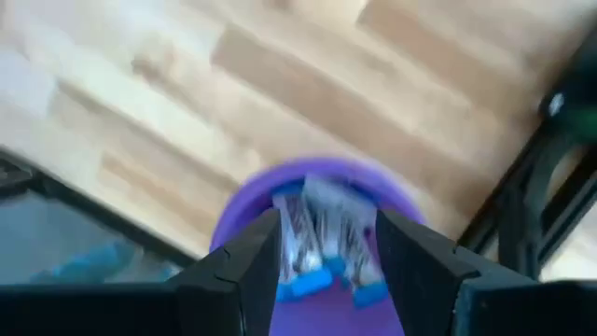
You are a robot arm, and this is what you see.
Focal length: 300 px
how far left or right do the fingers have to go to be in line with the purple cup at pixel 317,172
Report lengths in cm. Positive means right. -0.3
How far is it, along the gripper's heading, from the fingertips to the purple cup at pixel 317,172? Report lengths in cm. 8.0
